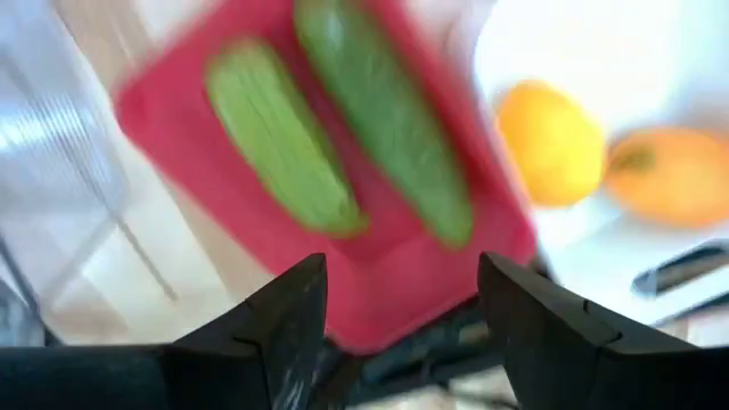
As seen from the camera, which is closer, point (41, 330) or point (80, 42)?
point (80, 42)

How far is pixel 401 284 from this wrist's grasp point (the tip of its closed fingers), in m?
0.132

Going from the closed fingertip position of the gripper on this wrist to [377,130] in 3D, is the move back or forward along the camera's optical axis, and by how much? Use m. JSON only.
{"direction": "forward", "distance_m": 0.080}

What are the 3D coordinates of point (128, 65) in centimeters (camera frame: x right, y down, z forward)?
(-13.5, -8.0, 20.4)

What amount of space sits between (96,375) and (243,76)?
160 millimetres

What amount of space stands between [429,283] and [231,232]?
11.8 cm

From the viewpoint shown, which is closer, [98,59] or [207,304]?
[98,59]

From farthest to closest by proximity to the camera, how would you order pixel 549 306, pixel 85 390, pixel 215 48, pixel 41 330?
1. pixel 41 330
2. pixel 215 48
3. pixel 549 306
4. pixel 85 390

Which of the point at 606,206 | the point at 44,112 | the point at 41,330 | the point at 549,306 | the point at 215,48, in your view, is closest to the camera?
the point at 549,306

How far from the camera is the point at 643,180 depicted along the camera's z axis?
0.681 feet

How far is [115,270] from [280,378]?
0.259 metres

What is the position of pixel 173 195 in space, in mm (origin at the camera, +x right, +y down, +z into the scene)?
(-129, -9, 241)

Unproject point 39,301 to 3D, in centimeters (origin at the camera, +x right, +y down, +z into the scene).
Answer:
(-24.5, 6.8, 27.0)

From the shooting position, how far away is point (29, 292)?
0.266m

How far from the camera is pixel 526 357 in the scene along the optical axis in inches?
3.11

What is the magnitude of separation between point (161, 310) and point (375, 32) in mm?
256

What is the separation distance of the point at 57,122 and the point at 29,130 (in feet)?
0.058

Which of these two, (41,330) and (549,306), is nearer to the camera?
(549,306)

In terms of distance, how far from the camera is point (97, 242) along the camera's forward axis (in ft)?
0.827

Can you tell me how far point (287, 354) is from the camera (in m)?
0.070

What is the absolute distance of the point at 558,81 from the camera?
22.1 centimetres

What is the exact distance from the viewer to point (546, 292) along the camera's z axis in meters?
0.078

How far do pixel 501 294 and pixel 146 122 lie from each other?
0.163 m

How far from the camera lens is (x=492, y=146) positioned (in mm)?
179

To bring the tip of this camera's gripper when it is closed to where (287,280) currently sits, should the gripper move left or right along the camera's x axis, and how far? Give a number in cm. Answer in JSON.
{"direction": "left", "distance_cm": 2.9}

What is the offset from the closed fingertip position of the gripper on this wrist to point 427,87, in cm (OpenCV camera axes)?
(1.6, -7.6, 6.6)

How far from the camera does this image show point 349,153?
225mm
